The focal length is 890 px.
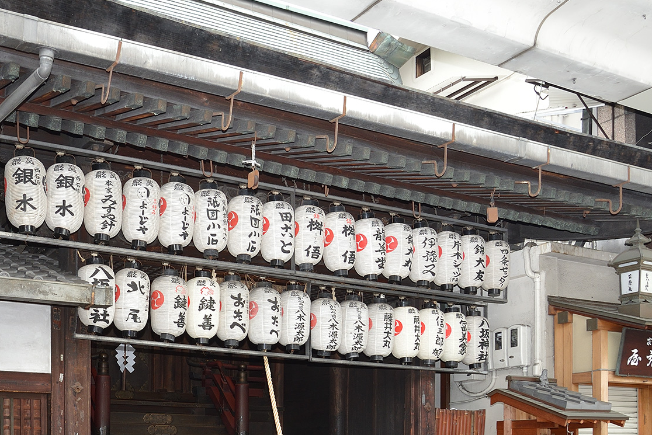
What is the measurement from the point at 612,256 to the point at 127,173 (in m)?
8.49

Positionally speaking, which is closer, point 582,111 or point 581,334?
point 581,334

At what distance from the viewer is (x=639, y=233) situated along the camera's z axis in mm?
13824

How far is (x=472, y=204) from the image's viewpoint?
1343cm

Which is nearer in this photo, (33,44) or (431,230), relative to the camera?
(33,44)

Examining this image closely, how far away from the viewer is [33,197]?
372 inches

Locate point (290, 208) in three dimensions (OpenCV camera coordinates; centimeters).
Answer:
(-46, -12, 1127)

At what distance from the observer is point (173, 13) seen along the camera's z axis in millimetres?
13342

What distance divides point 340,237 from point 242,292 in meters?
1.62

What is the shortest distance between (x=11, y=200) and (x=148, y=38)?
2428 mm

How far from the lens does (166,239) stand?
406 inches

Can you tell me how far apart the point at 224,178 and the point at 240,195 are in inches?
12.9

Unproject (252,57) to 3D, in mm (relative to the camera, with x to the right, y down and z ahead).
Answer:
(-769, -1658, 9360)

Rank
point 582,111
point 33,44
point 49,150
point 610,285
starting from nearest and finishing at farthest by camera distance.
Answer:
point 33,44
point 49,150
point 610,285
point 582,111

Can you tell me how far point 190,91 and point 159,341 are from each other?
310 cm

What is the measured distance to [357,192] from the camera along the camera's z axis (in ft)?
43.8

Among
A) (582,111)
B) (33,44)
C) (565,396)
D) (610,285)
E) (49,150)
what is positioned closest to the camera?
(33,44)

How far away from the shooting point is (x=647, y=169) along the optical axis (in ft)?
42.1

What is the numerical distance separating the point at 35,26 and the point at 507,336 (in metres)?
9.00

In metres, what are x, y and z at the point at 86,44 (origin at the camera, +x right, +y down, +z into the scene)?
(-2.15, -1.56, 7.95)

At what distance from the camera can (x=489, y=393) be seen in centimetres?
1356

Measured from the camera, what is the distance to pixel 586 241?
1580 centimetres

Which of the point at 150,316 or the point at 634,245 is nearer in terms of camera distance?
the point at 150,316
